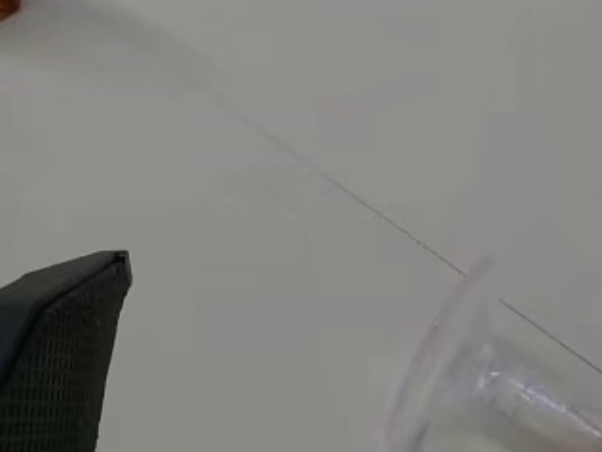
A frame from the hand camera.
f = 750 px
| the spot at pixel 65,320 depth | 8 cm |
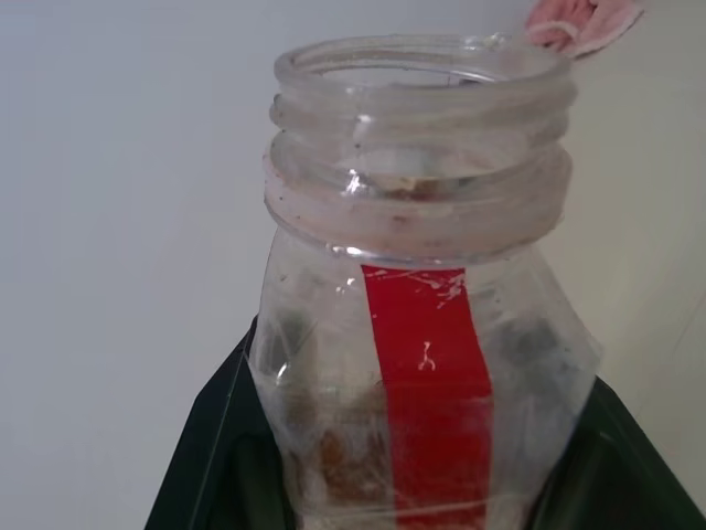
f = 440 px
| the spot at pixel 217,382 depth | 8 cm |
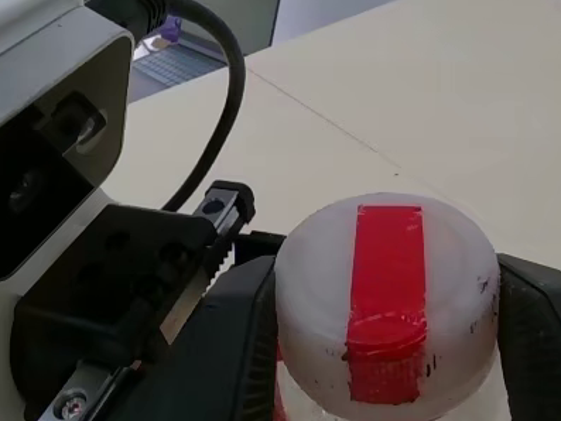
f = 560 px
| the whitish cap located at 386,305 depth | 8 cm |
